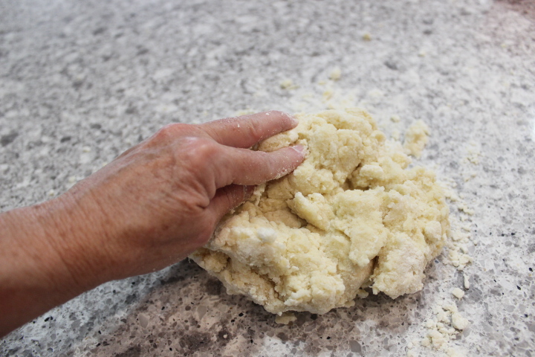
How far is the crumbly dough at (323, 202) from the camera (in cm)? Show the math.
Edges: (192, 254), (437, 254)
Physical span ≈ 15.2 cm
Span in pixels = 437 - 192 = 245 px
Focal length ≈ 670 px
Depth = focal length × physical span / span in pixels = 670 × 15.2 / 245 = 41.6 cm
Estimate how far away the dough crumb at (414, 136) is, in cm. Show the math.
Edges: (424, 122), (407, 154)
Physical span ≈ 2.7 cm
Span in pixels = √((424 - 407)² + (154 - 122)²) = 36 px
Depth = focal length × physical span / span in pixels = 670 × 2.7 / 36 = 50.3 cm
